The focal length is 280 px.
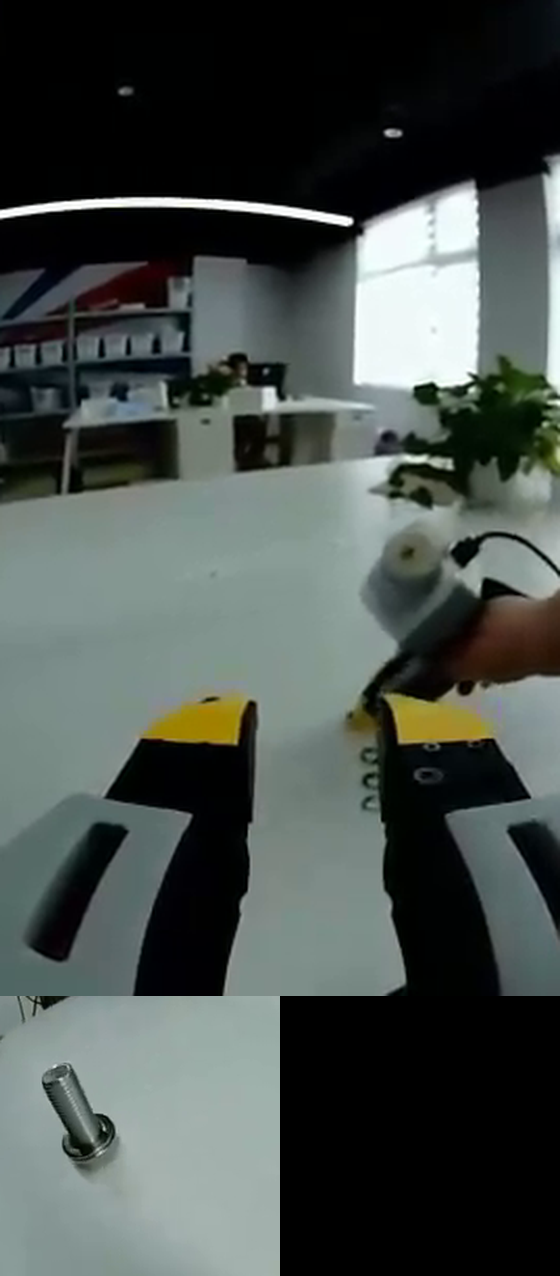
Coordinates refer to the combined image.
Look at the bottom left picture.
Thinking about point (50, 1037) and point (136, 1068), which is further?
point (50, 1037)

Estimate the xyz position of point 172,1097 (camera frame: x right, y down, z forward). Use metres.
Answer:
(0.023, -0.028, 0.202)

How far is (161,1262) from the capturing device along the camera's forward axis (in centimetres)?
12.7

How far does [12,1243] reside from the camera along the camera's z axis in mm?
159

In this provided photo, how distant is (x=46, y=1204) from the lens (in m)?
0.170

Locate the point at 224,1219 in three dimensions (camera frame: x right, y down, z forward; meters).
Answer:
(0.042, 0.042, 0.132)

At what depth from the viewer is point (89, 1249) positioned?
0.142 m

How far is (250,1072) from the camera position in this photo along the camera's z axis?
202 mm

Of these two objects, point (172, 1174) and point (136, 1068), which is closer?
point (172, 1174)

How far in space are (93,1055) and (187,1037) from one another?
0.096 m

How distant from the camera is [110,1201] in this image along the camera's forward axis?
15.8 cm

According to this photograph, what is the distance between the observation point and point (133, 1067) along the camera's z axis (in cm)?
24.2

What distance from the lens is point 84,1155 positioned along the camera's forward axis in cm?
17.0

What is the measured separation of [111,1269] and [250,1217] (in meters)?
0.077

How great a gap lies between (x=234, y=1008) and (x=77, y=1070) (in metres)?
0.186

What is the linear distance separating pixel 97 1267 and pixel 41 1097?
0.567 feet

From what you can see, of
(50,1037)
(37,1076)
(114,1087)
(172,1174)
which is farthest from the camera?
(50,1037)
